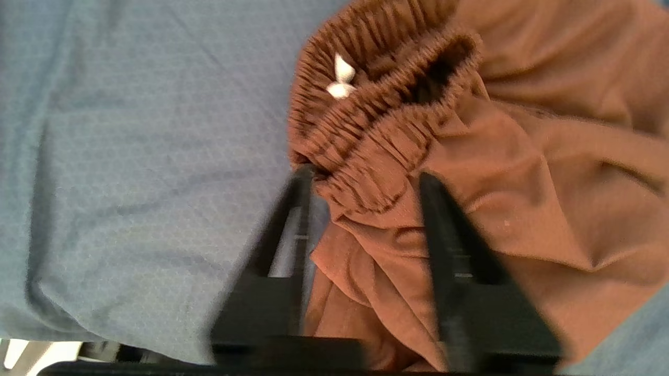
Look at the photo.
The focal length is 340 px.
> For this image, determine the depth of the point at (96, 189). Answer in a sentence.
Seen from the camera, the point at (96, 189) lies at a depth of 0.206 m.
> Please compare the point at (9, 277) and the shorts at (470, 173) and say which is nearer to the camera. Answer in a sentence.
For the point at (9, 277) versus the shorts at (470, 173), closer to the camera is the shorts at (470, 173).
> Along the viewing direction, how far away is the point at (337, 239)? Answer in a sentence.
Relative to the camera, the point at (337, 239) sits at a depth of 0.221 m.
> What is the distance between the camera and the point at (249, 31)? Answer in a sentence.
The point at (249, 31) sits 0.191 m from the camera.
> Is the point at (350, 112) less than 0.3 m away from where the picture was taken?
Yes
